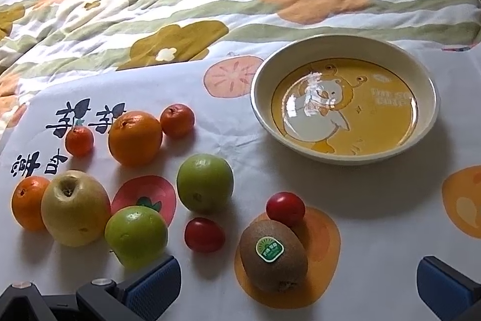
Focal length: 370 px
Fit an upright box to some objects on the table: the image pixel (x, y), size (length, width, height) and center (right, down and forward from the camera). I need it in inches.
1. red cherry tomato: [202, 235], [1.3, 1.0, 0.9], [-1.2, 2.7, 12.6] in
2. red cherry tomato: [287, 208], [1.2, 1.0, 1.0], [1.6, 1.8, 12.6] in
3. green fruit: [205, 182], [2.0, 1.6, 1.8], [-1.2, 1.1, 13.3] in
4. orange fruit: [135, 137], [2.3, 1.7, 1.9], [-4.4, -0.8, 15.3] in
5. red cherry tomato: [177, 120], [1.3, 1.2, 1.1], [-2.7, -1.6, 16.1] in
6. yellow round plate: [335, 99], [7.5, 7.4, 1.1], [4.5, -2.9, 15.5] in

